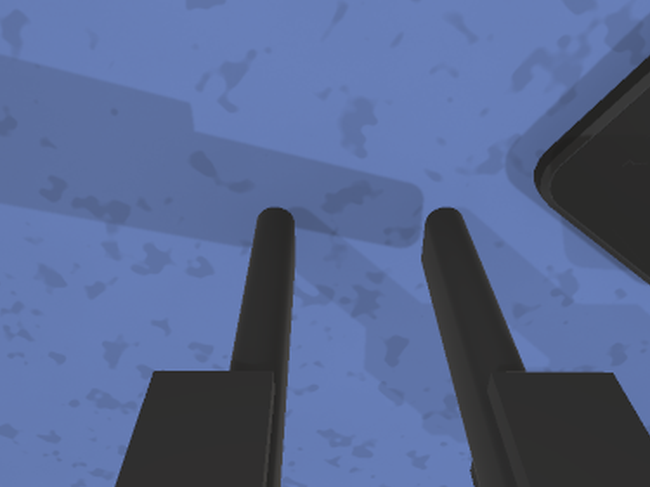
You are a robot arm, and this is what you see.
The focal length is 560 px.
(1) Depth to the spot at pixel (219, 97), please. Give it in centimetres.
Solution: 13.4
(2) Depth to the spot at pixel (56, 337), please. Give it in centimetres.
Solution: 17.9
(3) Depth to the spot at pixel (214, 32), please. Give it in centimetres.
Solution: 12.4
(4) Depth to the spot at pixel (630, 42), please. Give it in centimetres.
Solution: 12.6
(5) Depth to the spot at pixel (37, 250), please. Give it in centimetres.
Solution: 16.0
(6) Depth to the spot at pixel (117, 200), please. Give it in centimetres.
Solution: 15.0
